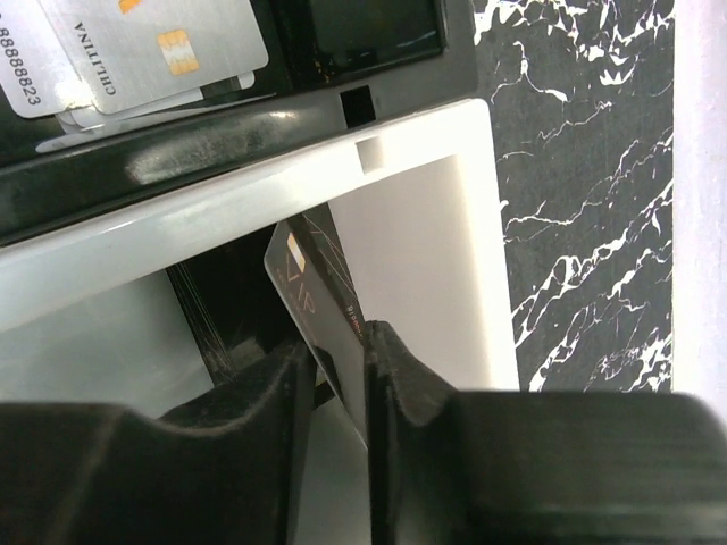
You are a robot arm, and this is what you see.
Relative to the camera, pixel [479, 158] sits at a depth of 0.11 m.
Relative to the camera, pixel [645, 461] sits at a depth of 0.03 m.
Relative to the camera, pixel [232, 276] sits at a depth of 0.15 m.
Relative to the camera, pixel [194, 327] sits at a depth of 0.15 m.
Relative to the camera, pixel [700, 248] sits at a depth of 0.36 m.
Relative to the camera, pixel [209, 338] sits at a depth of 0.16 m.
